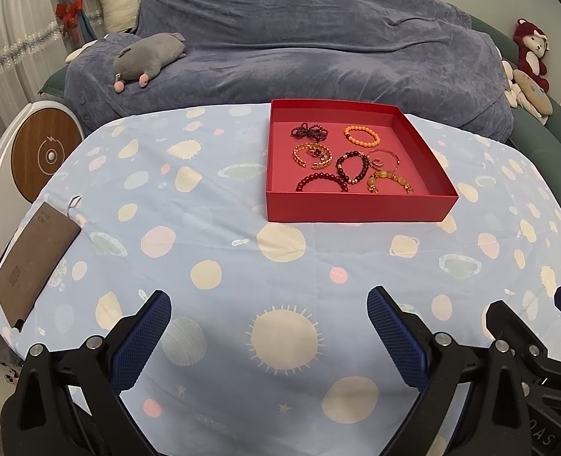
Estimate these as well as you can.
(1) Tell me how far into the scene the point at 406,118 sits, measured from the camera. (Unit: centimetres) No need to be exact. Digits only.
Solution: 35
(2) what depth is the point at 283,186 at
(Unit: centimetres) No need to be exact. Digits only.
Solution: 32
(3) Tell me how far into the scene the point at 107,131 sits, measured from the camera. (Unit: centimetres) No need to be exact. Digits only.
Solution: 46
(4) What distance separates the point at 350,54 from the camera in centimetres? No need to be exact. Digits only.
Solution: 89
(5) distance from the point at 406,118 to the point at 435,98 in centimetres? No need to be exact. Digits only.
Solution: 66
